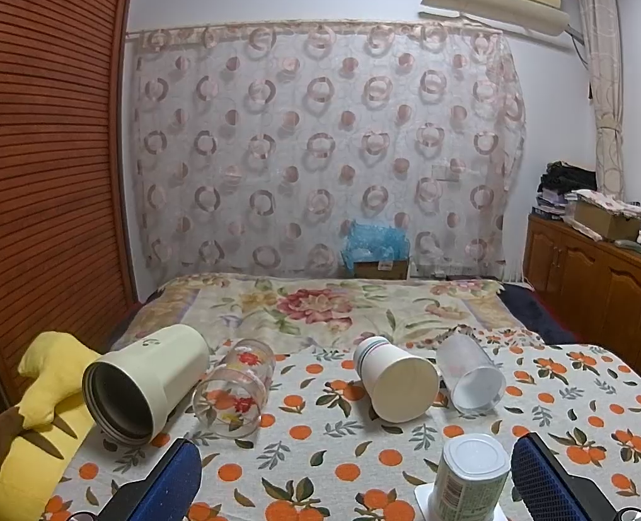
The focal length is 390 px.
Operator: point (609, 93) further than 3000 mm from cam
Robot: no
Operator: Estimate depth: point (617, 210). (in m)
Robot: It's about 1.450 m away.
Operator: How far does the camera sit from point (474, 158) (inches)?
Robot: The depth is 83.7 in.
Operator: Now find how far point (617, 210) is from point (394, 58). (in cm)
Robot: About 145.1 cm, straight-line.
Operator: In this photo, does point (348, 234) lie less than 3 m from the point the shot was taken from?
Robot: yes
